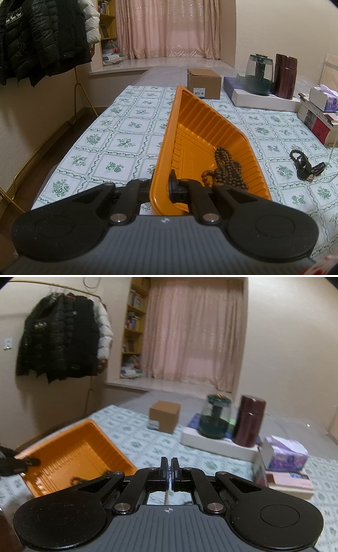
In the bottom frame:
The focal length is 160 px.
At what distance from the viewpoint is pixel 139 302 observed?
1.958 metres

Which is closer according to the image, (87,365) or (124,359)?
(87,365)

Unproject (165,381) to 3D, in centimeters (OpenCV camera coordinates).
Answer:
(-4.7, -58.9, 217.5)

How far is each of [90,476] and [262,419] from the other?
640 millimetres

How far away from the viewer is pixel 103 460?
44.2cm

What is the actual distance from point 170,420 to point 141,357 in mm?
1963

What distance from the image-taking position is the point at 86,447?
427 millimetres

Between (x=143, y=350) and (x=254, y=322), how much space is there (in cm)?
171.8

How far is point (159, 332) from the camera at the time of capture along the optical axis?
83.16 inches

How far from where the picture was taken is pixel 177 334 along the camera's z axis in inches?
80.86

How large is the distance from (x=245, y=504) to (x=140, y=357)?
2579 millimetres

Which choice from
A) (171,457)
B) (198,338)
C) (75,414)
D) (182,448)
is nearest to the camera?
(171,457)

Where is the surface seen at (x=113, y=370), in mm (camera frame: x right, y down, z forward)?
(-700, -673, 1861)

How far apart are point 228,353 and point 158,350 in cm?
102.6

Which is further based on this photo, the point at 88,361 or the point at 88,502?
the point at 88,361

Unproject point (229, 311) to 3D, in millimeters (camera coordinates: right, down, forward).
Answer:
(860, -1562, 1688)

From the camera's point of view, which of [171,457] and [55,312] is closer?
[171,457]

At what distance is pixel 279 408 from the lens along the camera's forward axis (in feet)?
4.064

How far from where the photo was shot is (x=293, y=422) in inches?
44.37

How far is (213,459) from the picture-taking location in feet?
1.907

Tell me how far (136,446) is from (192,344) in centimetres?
193.4

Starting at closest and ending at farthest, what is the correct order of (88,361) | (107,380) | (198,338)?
1. (88,361)
2. (107,380)
3. (198,338)

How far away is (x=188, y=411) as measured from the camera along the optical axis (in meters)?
1.067
